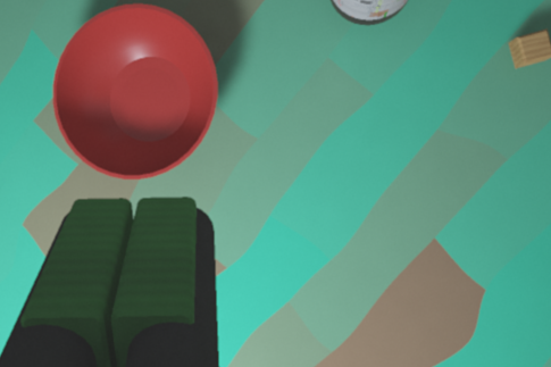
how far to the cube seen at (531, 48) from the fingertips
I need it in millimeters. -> About 348 millimetres.
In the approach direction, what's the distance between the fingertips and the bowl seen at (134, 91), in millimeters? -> About 324 millimetres.
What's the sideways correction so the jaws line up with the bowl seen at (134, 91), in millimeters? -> Left by 45 millimetres.
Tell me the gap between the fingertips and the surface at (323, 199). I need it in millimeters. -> About 310 millimetres.
